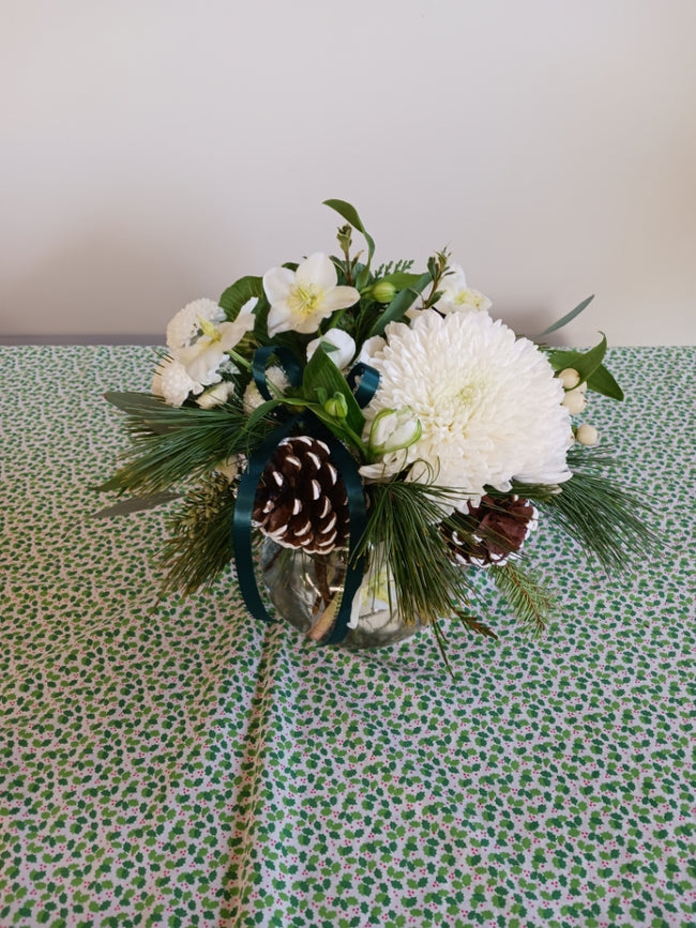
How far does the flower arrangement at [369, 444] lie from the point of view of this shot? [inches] 19.8 in.
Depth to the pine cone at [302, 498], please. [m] 0.513 m.
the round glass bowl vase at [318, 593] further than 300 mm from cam Yes.
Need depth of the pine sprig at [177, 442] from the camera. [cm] 51.8 cm.
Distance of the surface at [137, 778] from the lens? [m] 0.563 m.
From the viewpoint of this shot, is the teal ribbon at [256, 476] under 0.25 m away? No.
